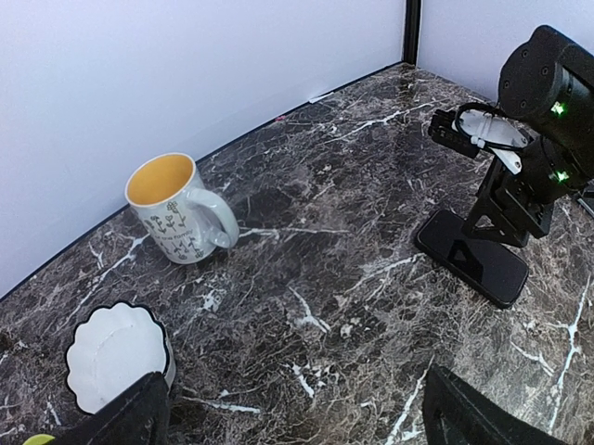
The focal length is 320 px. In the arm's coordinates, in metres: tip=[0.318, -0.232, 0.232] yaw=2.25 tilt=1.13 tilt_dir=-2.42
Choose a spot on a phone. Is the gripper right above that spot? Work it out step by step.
Phone: pixel (494, 271)
Spot straight below the gripper: (319, 431)
Error right in the picture ≈ 0.221 m
Error up in the picture ≈ 0.149 m
Picture right, in the arm's axes = (cos(yaw), sin(yaw)) = (cos(2.25), sin(2.25)) = (-0.628, 0.778)
Picture up, in the arm's axes = (-sin(yaw), cos(yaw)) = (-0.778, -0.628)
Move = error right × picture right + error up × picture up = 0.221 × (-0.628, 0.778) + 0.149 × (-0.778, -0.628) = (-0.255, 0.078) m
Target = tip + move = (0.318, -0.232) + (-0.255, 0.078) = (0.063, -0.154) m
Length of the move = √((-0.255)² + 0.078²) = 0.267 m
Lined up (within 0.02 m)? 0.267 ≥ 0.02, so no
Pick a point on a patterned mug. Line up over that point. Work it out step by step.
Patterned mug: pixel (182, 215)
Spot straight below the gripper: (319, 431)
Error right in the picture ≈ -0.132 m
Error up in the picture ≈ 0.204 m
Picture right, in the arm's axes = (cos(yaw), sin(yaw)) = (cos(2.25), sin(2.25)) = (-0.628, 0.778)
Picture up, in the arm's axes = (-sin(yaw), cos(yaw)) = (-0.778, -0.628)
Move = error right × picture right + error up × picture up = -0.132 × (-0.628, 0.778) + 0.204 × (-0.778, -0.628) = (-0.076, -0.231) m
Target = tip + move = (0.318, -0.232) + (-0.076, -0.231) = (0.242, -0.463) m
Length of the move = √((-0.076)² + (-0.231)²) = 0.243 m
Lined up to begin with (within 0.02 m)? 0.243 ≥ 0.02, so no
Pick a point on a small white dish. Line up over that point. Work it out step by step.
Small white dish: pixel (121, 345)
Spot straight below the gripper: (319, 431)
Error right in the picture ≈ -0.226 m
Error up in the picture ≈ 0.085 m
Picture right, in the arm's axes = (cos(yaw), sin(yaw)) = (cos(2.25), sin(2.25)) = (-0.628, 0.778)
Picture up, in the arm's axes = (-sin(yaw), cos(yaw)) = (-0.778, -0.628)
Move = error right × picture right + error up × picture up = -0.226 × (-0.628, 0.778) + 0.085 × (-0.778, -0.628) = (0.076, -0.229) m
Target = tip + move = (0.318, -0.232) + (0.076, -0.229) = (0.394, -0.461) m
Length of the move = √(0.076² + (-0.229)²) = 0.241 m
Lined up to begin with (within 0.02 m)? 0.241 ≥ 0.02, so no
